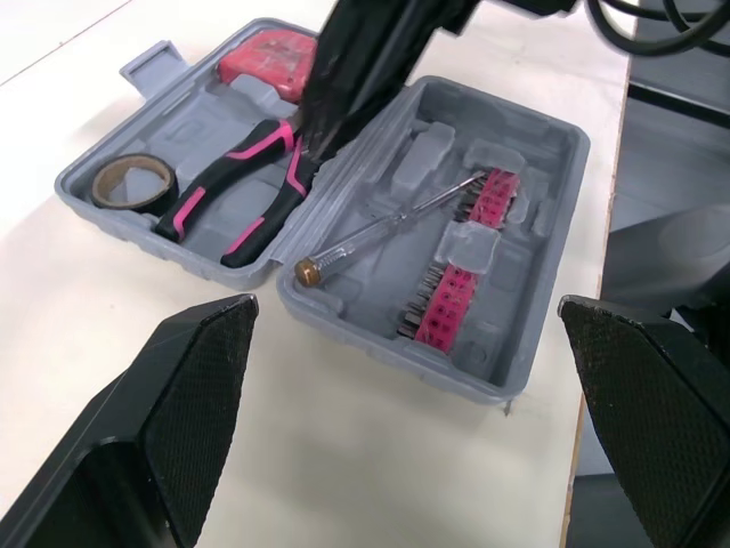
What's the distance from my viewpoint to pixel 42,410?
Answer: 186 millimeters
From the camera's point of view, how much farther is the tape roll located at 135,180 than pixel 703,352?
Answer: 173 millimeters
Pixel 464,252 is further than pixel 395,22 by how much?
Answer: 82 millimeters
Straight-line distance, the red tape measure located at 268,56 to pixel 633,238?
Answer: 351 millimeters
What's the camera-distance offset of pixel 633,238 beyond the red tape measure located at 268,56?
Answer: 114 millimeters
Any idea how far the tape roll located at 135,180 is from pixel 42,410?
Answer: 121 millimeters
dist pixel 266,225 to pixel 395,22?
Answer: 114 millimeters
